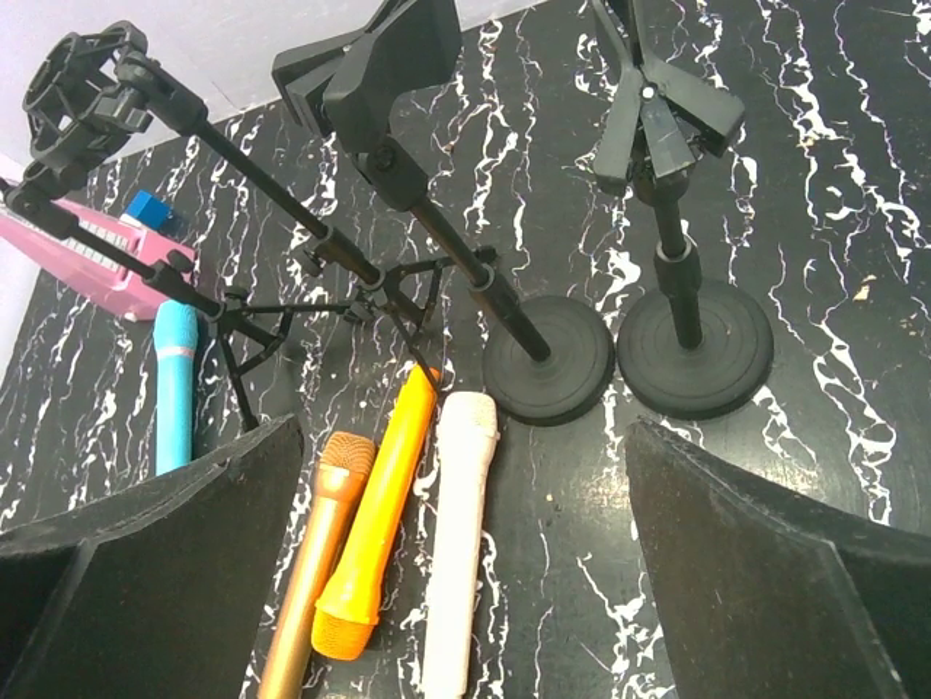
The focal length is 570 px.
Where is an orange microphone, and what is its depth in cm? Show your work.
Location: (351, 600)
Endpoints: (330, 655), (434, 391)
Apparent size = √((434 − 330)² + (655 − 391)²) = 284 px
Real size ≈ 21.4 cm
Depth = focal length × real size / apparent size = 570 × 21.4 / 284 = 43.0 cm
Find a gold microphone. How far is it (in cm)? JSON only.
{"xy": [346, 457], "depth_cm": 46.8}
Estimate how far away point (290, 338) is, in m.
0.597
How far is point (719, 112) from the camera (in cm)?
18.4
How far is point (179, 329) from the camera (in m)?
0.619
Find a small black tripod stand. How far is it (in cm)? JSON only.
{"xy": [85, 112], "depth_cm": 29.5}
